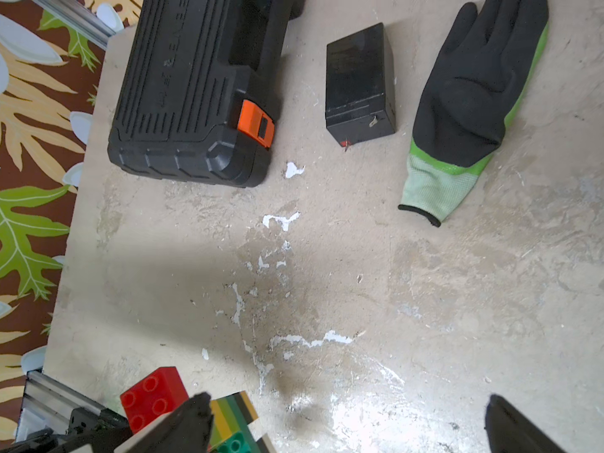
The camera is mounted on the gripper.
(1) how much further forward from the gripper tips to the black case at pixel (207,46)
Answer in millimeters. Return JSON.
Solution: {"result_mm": 381}
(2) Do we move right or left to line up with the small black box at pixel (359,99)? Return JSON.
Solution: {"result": "right"}
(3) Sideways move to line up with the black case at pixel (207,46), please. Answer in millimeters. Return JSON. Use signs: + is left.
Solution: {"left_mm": 180}
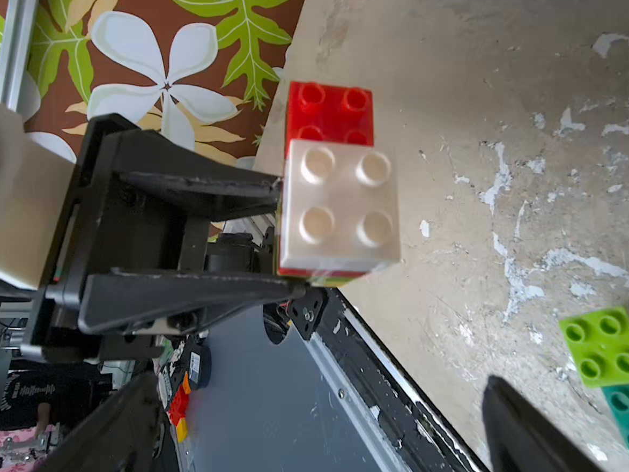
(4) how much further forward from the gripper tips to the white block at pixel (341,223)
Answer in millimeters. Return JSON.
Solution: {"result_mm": 22}
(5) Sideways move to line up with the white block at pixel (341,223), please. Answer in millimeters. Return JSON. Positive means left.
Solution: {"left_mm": -7}
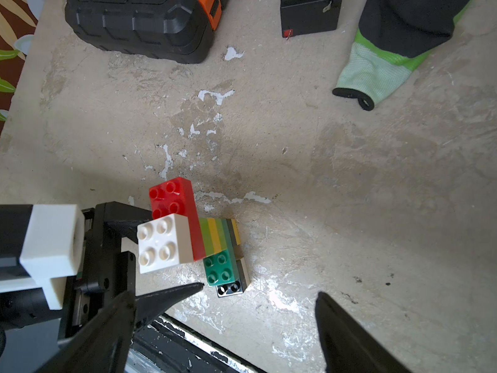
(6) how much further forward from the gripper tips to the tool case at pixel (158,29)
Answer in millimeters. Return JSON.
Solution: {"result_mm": 284}
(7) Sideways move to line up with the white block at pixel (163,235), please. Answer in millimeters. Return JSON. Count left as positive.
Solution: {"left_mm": 40}
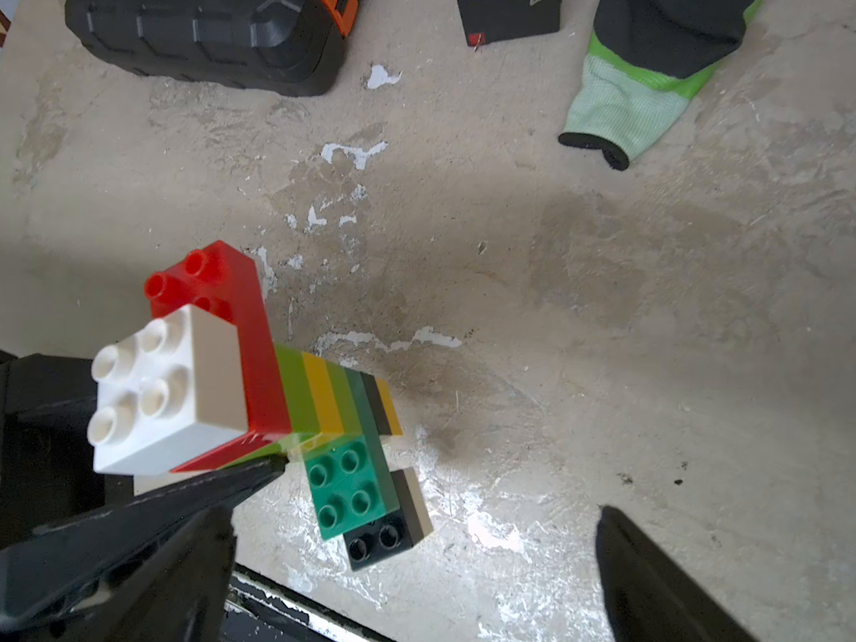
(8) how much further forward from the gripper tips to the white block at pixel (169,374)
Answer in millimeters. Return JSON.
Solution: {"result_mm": 26}
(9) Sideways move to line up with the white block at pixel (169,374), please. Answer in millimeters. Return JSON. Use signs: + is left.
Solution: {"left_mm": 61}
